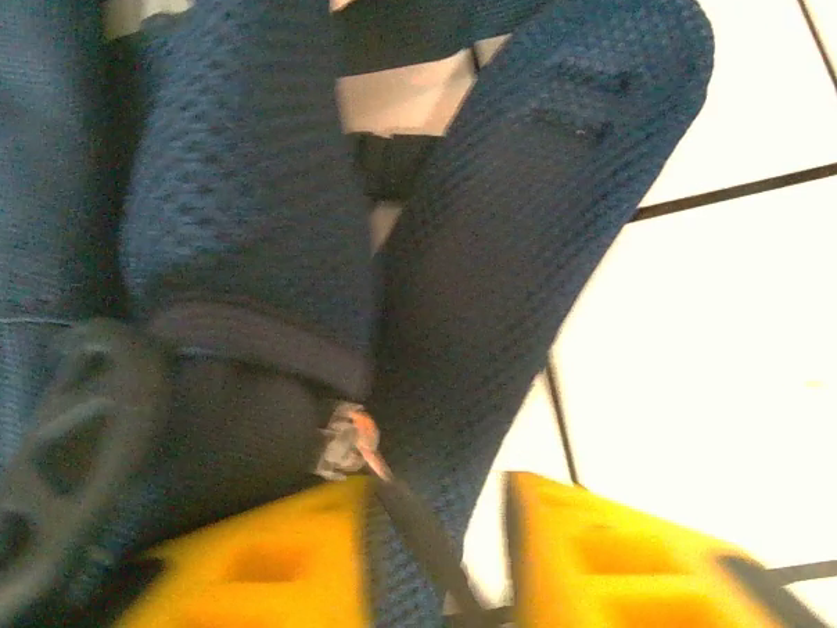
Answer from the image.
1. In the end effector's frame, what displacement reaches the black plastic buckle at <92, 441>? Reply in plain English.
Reaching the black plastic buckle at <92, 441> means the fingers travel 3.9 cm to the left, 3.2 cm up and 2.2 cm back.
